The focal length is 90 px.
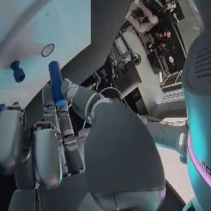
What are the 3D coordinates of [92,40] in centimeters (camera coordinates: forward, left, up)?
(21.7, 2.7, 13.1)

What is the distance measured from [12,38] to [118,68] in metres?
1.592

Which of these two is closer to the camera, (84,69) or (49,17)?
(49,17)

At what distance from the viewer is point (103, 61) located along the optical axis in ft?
1.765

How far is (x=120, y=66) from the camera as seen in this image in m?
1.550

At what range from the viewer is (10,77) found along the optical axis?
0.274 feet

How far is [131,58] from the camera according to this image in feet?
4.989

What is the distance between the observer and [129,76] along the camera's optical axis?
154.1cm

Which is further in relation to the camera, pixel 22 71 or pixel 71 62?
pixel 71 62

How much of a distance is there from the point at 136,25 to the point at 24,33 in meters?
2.833

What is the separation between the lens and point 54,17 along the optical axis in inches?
3.23

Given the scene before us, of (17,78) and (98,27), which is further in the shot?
(98,27)

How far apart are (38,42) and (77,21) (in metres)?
0.065

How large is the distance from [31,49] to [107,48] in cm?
33.7

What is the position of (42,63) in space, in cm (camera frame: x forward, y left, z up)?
(12.9, 10.2, 6.0)

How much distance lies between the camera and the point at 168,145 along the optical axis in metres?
0.367

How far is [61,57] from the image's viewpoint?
0.546 ft
